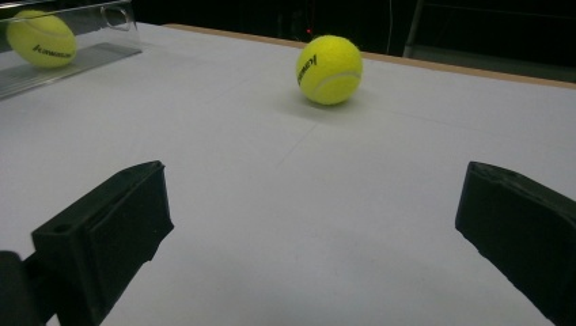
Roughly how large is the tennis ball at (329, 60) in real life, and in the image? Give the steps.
True size ~ 6.2 cm
Edge pixels: (329, 35), (329, 103)
Size in the image = 103 - 35 = 68 px
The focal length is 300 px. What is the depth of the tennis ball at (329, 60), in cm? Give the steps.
Distance = focal length * true size / size in the image = 300 * 6.2 / 68 = 27.4 cm
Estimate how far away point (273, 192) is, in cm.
20.1
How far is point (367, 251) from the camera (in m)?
0.16
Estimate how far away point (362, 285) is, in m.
0.15
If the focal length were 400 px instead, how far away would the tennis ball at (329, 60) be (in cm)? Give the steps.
Distance = focal length * true size / size in the image = 400 * 6.2 / 68 = 36.5 cm
